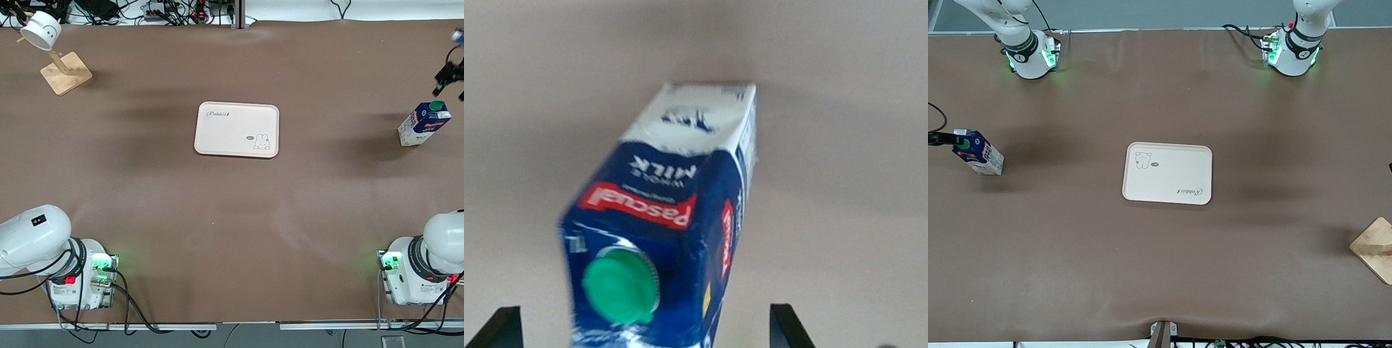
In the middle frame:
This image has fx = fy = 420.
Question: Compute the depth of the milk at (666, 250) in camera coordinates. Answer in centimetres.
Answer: 16.9

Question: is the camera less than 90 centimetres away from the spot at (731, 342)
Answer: yes

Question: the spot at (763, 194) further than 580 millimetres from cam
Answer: no

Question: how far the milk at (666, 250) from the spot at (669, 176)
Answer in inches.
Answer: 2.1

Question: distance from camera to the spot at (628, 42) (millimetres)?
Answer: 328

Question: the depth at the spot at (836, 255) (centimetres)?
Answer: 39.7

